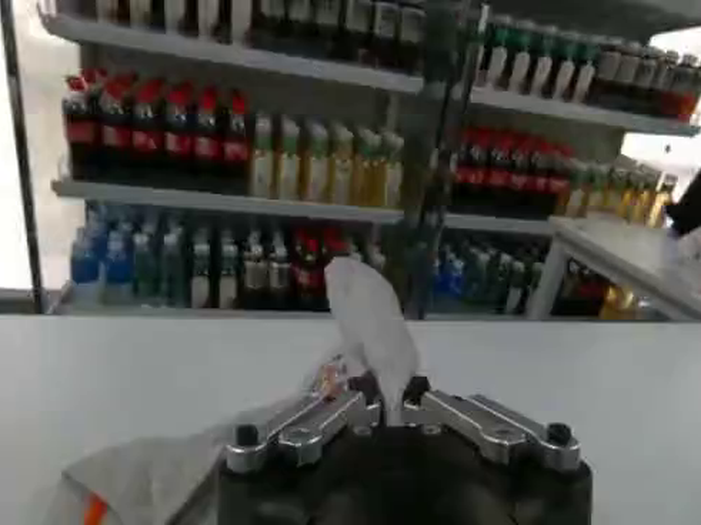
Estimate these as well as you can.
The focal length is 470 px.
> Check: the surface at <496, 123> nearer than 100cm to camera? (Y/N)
N
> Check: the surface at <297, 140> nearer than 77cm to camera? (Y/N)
N
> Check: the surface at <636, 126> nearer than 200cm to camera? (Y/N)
Y
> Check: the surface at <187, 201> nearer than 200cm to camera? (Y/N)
Y
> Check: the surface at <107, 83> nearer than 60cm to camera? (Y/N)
N
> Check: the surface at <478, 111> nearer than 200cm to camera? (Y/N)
Y
